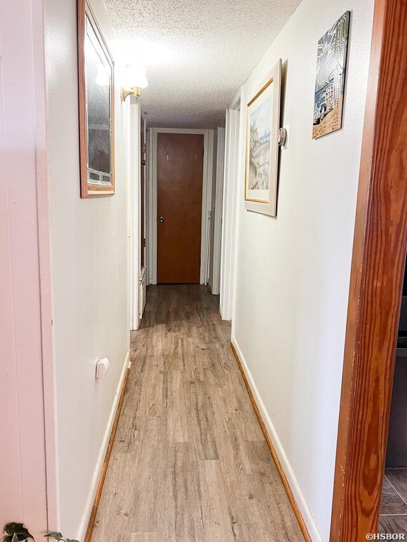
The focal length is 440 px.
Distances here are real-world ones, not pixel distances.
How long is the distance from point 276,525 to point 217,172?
4.31 metres

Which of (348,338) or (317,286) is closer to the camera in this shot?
(348,338)

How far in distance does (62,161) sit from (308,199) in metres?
0.98

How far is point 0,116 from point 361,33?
103cm

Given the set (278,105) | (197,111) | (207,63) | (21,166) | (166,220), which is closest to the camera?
(21,166)

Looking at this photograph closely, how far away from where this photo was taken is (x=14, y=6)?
1.02 metres

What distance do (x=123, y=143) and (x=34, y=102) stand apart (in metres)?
1.71

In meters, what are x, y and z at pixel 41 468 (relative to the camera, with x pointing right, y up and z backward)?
(-0.44, -0.53, -1.18)

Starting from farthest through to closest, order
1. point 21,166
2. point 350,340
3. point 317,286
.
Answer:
point 317,286 > point 350,340 > point 21,166

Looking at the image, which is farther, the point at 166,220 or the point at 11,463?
the point at 166,220

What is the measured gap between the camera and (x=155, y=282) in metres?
6.12

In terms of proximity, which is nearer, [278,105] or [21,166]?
[21,166]

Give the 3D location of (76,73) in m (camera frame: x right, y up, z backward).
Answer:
(-0.41, 0.63, -1.41)

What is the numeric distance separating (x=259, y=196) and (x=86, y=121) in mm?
1398

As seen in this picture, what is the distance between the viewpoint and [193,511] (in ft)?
5.90

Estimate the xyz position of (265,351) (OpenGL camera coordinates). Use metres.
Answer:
(0.36, -0.46, -2.52)

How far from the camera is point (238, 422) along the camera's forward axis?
2533 mm

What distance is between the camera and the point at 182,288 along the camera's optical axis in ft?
19.3

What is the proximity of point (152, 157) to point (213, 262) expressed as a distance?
1.64 metres

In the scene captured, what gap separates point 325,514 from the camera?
4.91ft

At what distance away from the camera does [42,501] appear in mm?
1197

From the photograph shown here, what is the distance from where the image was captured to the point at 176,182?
232 inches

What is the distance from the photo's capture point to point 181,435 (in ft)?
7.78
